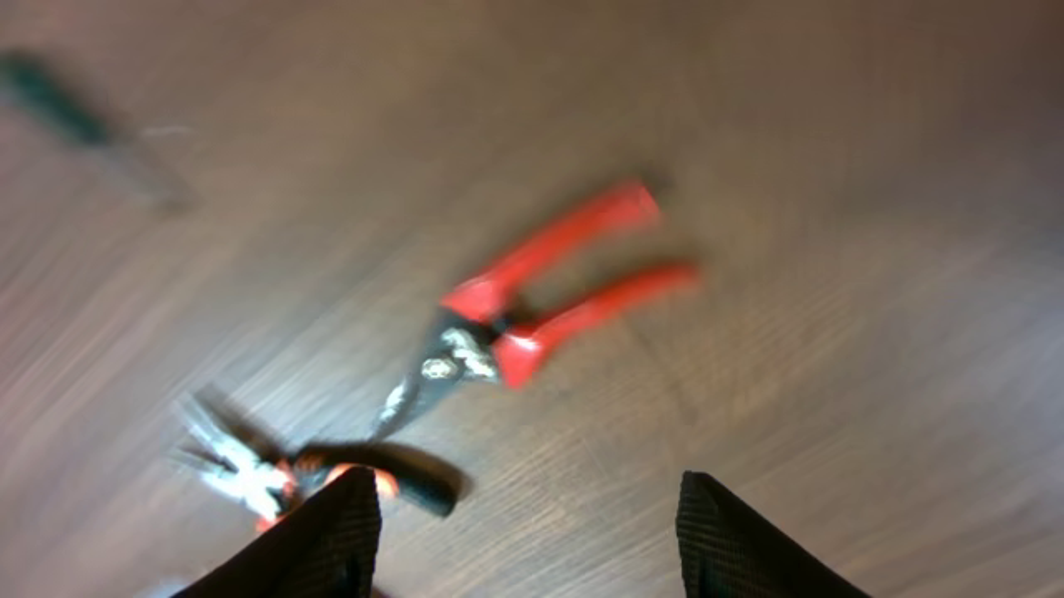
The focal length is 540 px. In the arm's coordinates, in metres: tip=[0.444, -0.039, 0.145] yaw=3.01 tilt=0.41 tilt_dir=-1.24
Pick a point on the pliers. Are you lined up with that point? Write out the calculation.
Pliers: pixel (486, 348)
Going straight down, the gripper lands at: (594, 352)
Offset right in the picture ≈ -0.050 m
Offset up in the picture ≈ 0.000 m
Picture right, in the arm's axes = (cos(yaw), sin(yaw)) = (cos(3.01), sin(3.01)) = (-0.991, 0.131)
Picture up, in the arm's axes = (-sin(yaw), cos(yaw)) = (-0.131, -0.991)
Move = offset right × picture right + offset up × picture up = -0.050 × (-0.991, 0.131) + 0.000 × (-0.131, -0.991) = (0.050, -0.007) m
Goal = tip + move = (0.444, -0.039) + (0.050, -0.007) = (0.494, -0.046) m
Length of the move = √(0.050² + (-0.007)²) = 0.050 m
Lined up (within 0.02 m)? 0.050 ≥ 0.02, so no
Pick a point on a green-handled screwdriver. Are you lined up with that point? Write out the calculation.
Green-handled screwdriver: pixel (35, 90)
Going straight down, the gripper lands at: (594, 352)
Offset right in the picture ≈ -0.317 m
Offset up in the picture ≈ 0.139 m
Picture right, in the arm's axes = (cos(yaw), sin(yaw)) = (cos(3.01), sin(3.01)) = (-0.991, 0.131)
Picture up, in the arm's axes = (-sin(yaw), cos(yaw)) = (-0.131, -0.991)
Move = offset right × picture right + offset up × picture up = -0.317 × (-0.991, 0.131) + 0.139 × (-0.131, -0.991) = (0.296, -0.179) m
Goal = tip + move = (0.444, -0.039) + (0.296, -0.179) = (0.740, -0.218) m
Length of the move = √(0.296² + (-0.179)²) = 0.346 m
Lined up (within 0.02 m)? 0.346 ≥ 0.02, so no
